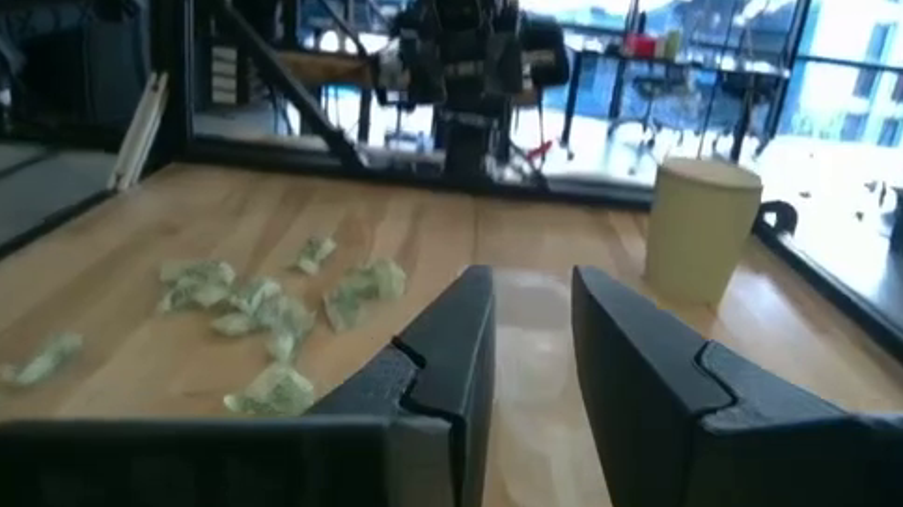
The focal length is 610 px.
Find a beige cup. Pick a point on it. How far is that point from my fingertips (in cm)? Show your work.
Where the fingertips would meet: at (547, 297), depth: about 10.9 cm
Beige cup: at (706, 191), depth: about 51.4 cm
Forward = object depth - fingertip depth = 51.4 - 10.9 = 40.5 cm
Right of the fingertips: about 17.3 cm
Down from the fingertips: about -2.1 cm
Total distance = sqrt(forward^2 + right^2 + down^2) = sqrt(40.5^2 + 17.3^2 + (-2.1)^2) = 44.1 cm
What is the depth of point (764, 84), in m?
4.498
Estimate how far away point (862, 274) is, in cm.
298.1
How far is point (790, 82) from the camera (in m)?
4.512
